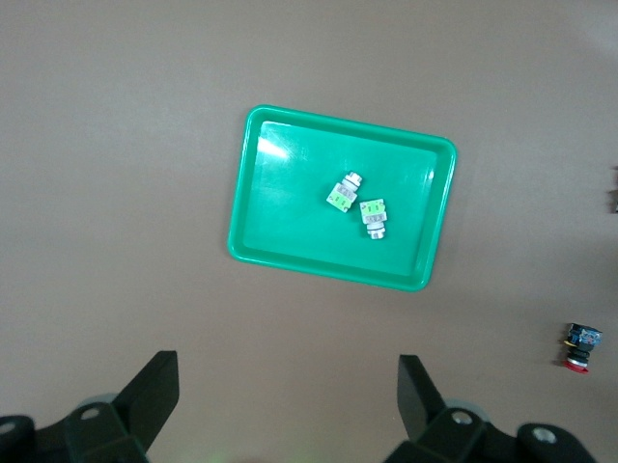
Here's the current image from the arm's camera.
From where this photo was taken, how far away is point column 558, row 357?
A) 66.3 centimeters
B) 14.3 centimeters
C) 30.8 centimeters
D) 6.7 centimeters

A) 66.3 centimeters

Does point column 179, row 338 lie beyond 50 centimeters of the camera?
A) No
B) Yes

B) Yes

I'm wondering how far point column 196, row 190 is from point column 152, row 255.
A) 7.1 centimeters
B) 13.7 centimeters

B) 13.7 centimeters

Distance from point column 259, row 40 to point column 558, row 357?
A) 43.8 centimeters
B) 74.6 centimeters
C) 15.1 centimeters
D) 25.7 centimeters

B) 74.6 centimeters

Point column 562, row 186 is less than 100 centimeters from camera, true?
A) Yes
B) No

A) Yes

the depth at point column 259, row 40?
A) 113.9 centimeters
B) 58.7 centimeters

B) 58.7 centimeters

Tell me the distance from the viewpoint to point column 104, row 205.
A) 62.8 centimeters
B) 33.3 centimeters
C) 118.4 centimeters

A) 62.8 centimeters

